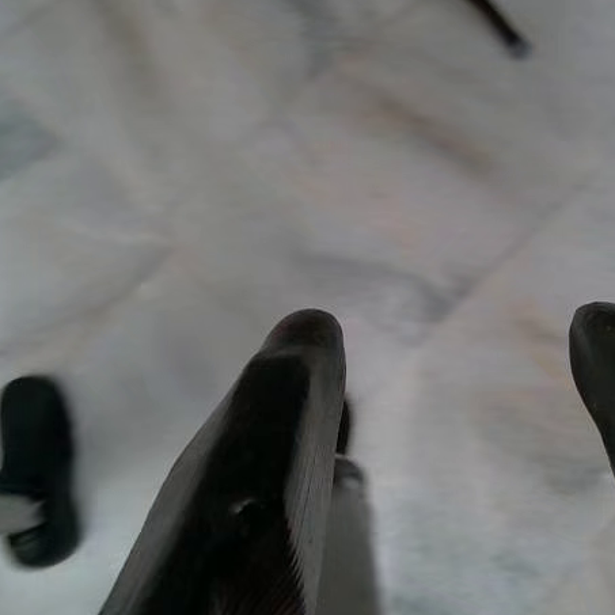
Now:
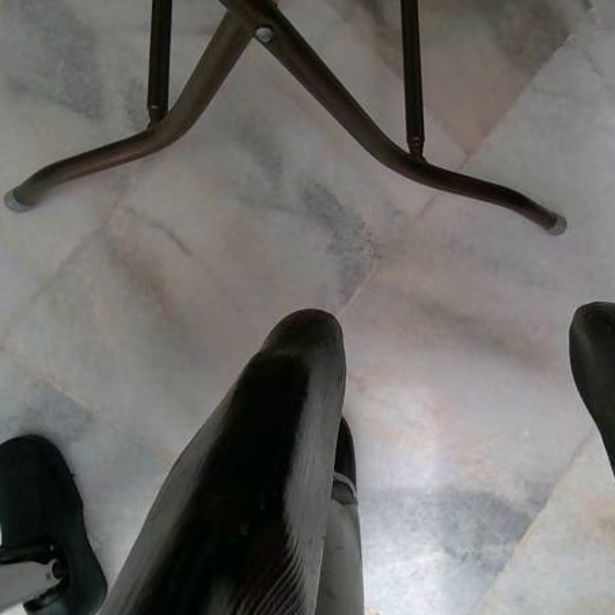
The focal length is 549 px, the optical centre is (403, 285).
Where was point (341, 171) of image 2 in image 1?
out of view
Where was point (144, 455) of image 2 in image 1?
[105, 183]
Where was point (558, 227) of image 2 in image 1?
[522, 50]
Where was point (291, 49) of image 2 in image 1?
out of view
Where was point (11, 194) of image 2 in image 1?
out of view
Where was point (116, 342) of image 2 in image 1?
[94, 82]
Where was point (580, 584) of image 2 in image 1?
[488, 372]
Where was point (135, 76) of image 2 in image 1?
out of view
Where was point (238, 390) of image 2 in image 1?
on the gripper
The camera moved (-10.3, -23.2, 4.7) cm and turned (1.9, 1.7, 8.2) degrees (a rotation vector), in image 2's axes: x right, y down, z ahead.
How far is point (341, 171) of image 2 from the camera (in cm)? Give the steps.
Same point in image 1: out of view, so can't triangulate
Depth: about 67.4 cm
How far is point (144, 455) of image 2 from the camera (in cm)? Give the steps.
Same point in image 1: (105, 183)
Lens distortion: small
With the camera's turn undone = (105, 183) rotated by (-1.9, -1.7, -8.2) degrees = (75, 245)
Parallax in y = 245 - 455 = -210 px
Pixels from centre = 245 - 285 = -40 px
Depth = (focal length * move down - pixels from centre * move ahead) / parallax = (549 * (-23.2) - (-40) * 4.7) / (-210) = (-12736.8 - (-188)) / (-210) = -12548.8 / (-210) = 59.8 cm
